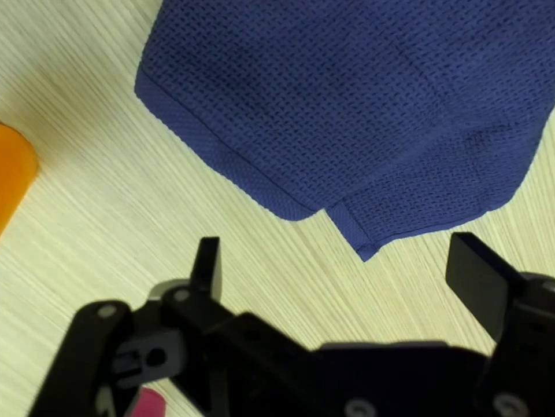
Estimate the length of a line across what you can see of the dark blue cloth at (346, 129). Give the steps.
True size ≈ 22.7 cm
Edges: (172, 129), (542, 129)
Size in pixels = 542 − 172 = 370 px
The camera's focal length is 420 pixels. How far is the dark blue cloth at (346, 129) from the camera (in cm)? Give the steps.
Depth = focal length × true size ÷ size in pixels = 420 × 22.7 ÷ 370 = 25.8 cm
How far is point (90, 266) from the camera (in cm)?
37.6
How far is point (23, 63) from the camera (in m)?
0.284
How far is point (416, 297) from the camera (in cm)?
40.6
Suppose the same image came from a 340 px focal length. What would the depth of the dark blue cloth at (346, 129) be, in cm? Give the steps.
Depth = focal length × true size ÷ size in pixels = 340 × 22.7 ÷ 370 = 20.9 cm
